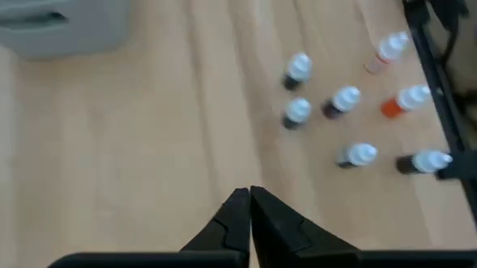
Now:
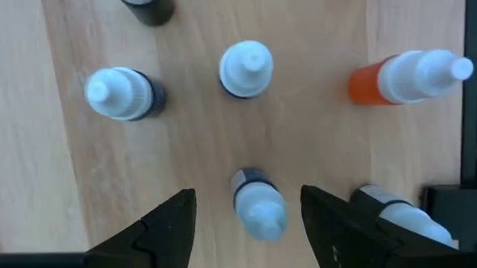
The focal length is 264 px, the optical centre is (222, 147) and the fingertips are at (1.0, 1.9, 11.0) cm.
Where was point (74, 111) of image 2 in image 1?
[258, 127]
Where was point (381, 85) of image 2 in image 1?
[399, 102]
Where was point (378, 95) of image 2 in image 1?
[398, 107]
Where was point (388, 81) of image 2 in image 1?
[401, 99]
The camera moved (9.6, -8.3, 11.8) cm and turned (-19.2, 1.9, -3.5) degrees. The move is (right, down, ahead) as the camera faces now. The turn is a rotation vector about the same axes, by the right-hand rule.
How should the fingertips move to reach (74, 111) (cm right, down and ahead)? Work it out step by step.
Same point in image 1: (258, 127)
Lens distortion: small
With the camera's turn undone = (258, 127) rotated by (19.2, -1.9, 3.5) degrees = (256, 35)
Disparity in x = 256 - 74 = 182 px
Pixels from centre = 256 - 222 = 34 px
Depth = (focal length × move right - pixels from centre × move ahead) / disparity = (264 × 9.6 - 34 × 11.8) / 182 = (2534.4 - 401.2) / 182 = 2133.2 / 182 = 11.7 cm
Right of the camera = (x - centre x) × depth / focal length = (74 - 222) × 11.7 / 264 = -6.6 cm
Down from the camera = (y - centre y) × depth / focal length = (111 - 147) × 11.7 / 264 = -1.6 cm
From the fingertips = (right, down, depth) - fingertips = (-6.6, -1.6, 11.7) - (1.0, 1.9, 11.0) = (-7.6, -3.5, 0.7) cm
Between the fingers? no
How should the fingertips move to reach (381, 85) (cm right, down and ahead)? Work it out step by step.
Same point in image 1: (399, 102)
Lens distortion: small
With the camera's turn undone = (399, 102) rotated by (19.2, -1.9, 3.5) degrees = (411, 16)
Disparity in y = 16 - 85 = -69 px
Pixels from centre = 16 - 147 = -131 px
Depth = (focal length × move down - pixels from centre × move ahead) / disparity = (264 × (-8.3) - (-131) × 11.8) / (-69) = (-2191.2 - (-1545.8)) / (-69) = -645.4 / (-69) = 9.4 cm
Right of the camera = (x - centre x) × depth / focal length = (381 - 222) × 9.4 / 264 = 5.7 cm
Down from the camera = (y - centre y) × depth / focal length = (85 - 147) × 9.4 / 264 = -2.2 cm
From the fingertips = (right, down, depth) - fingertips = (5.7, -2.2, 9.4) - (1.0, 1.9, 11.0) = (4.7, -4.1, -1.6) cm
Between the fingers? no
